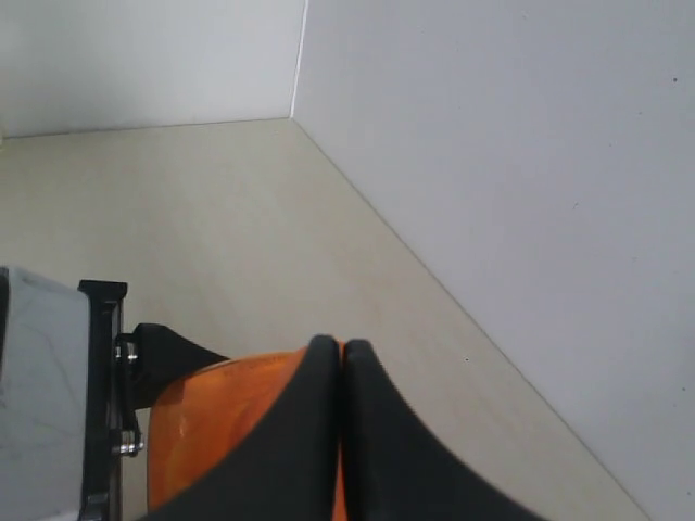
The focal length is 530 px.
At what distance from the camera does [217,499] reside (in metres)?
0.062

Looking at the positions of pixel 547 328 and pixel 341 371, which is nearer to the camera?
pixel 341 371

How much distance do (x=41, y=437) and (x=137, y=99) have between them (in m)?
0.601

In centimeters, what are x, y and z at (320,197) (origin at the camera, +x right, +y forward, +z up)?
(-3.0, 64.7, 5.0)

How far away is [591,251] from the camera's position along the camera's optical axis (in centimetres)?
44.4

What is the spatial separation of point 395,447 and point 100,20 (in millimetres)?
665

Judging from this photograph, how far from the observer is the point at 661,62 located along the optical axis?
1.191 ft

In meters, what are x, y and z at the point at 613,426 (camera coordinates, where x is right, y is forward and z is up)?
(0.222, 0.449, -0.156)

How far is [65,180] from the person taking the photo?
0.589 meters

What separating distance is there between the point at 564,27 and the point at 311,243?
310 millimetres

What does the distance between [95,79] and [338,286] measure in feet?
1.296

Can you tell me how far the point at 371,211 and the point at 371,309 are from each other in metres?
0.164

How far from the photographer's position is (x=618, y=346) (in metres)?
0.439

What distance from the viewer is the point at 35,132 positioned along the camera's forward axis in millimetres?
651

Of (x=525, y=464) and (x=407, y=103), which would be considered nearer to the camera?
(x=525, y=464)

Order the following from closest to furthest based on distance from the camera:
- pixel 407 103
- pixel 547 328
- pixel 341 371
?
pixel 341 371
pixel 547 328
pixel 407 103

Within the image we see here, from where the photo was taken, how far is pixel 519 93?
0.469 metres

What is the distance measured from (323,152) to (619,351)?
446mm

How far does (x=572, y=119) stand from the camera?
431 mm

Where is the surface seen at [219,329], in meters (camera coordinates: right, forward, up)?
(-0.110, 0.468, -0.080)

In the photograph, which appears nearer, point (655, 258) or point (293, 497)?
point (293, 497)

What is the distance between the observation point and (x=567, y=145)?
439 millimetres

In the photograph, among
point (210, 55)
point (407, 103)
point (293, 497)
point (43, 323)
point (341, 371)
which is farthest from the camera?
point (210, 55)
